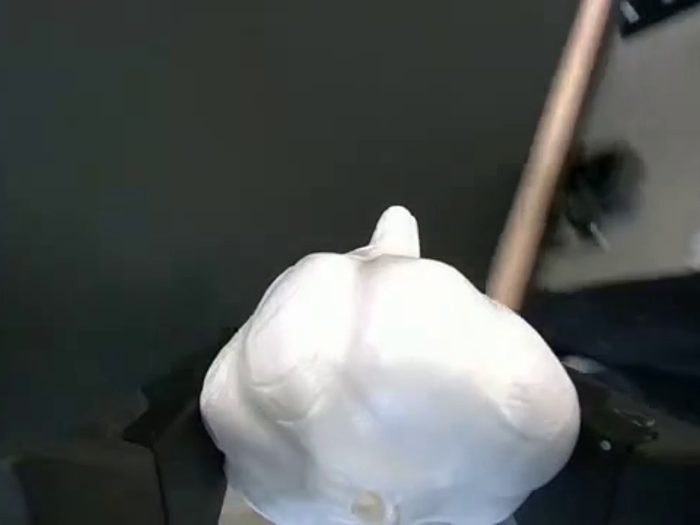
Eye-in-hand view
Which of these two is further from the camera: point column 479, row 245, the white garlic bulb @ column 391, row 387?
point column 479, row 245
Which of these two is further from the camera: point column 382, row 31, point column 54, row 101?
point column 382, row 31
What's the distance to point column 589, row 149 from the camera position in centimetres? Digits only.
35.4
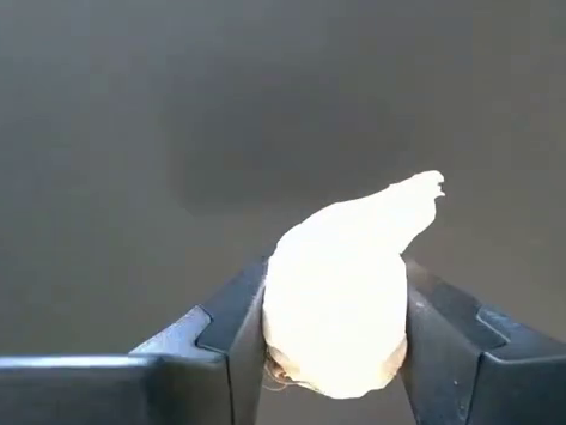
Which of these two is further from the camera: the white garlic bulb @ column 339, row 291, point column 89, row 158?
point column 89, row 158
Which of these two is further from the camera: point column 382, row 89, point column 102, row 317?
point column 102, row 317
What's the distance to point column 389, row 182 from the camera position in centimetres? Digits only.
17.7
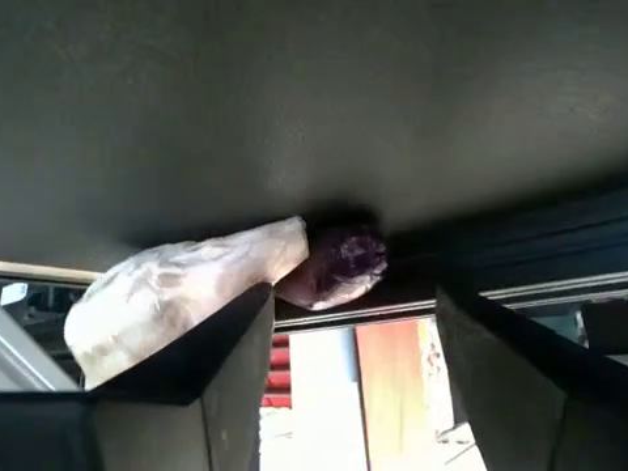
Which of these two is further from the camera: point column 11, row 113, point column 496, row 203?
point column 496, row 203
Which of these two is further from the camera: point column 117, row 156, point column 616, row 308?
point column 616, row 308
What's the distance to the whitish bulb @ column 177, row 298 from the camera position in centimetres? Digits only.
11.4
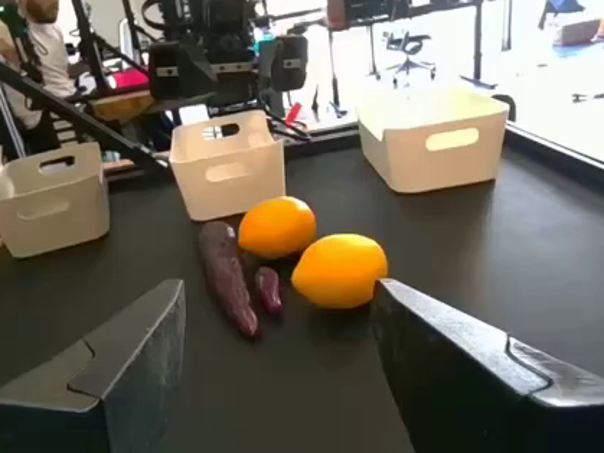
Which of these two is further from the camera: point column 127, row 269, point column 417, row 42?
point column 417, row 42
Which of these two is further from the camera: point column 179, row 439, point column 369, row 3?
point column 369, row 3
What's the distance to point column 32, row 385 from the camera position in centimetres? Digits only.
5.7
